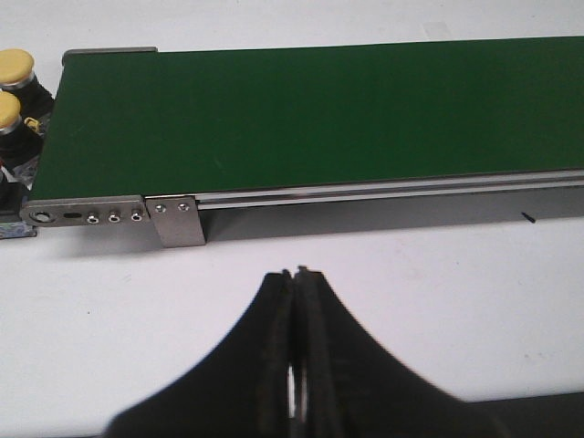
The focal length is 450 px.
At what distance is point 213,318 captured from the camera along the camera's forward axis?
0.334 meters

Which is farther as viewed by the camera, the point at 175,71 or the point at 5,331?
the point at 175,71

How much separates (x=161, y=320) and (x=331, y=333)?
27.4cm

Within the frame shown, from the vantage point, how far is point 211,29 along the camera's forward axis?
0.519 meters

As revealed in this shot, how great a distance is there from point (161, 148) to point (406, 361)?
0.235 m

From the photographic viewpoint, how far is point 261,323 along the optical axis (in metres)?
0.090

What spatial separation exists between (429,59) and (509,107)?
0.080 m

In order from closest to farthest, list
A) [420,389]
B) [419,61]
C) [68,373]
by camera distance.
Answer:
[420,389], [68,373], [419,61]

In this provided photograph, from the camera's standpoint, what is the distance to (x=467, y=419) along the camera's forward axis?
60mm

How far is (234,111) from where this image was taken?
35.4 centimetres

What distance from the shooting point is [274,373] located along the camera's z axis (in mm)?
73

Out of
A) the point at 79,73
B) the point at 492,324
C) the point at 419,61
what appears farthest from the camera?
the point at 419,61

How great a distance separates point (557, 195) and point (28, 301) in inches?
17.58

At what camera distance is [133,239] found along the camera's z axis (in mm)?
366

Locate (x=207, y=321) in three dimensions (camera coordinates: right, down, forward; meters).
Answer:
(-0.063, 0.091, 0.332)

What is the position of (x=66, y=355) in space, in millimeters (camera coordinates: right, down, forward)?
(-158, 109, 315)

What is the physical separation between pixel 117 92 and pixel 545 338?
379 mm

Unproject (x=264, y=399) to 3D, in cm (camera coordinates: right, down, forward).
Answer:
(-0.4, 2.9, 6.5)

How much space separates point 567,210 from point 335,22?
32.3 centimetres

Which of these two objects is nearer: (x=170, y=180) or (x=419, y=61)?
(x=170, y=180)

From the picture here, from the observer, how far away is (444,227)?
15.12 inches

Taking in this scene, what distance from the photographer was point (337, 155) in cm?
33.3

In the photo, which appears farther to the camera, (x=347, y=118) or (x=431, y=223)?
(x=431, y=223)
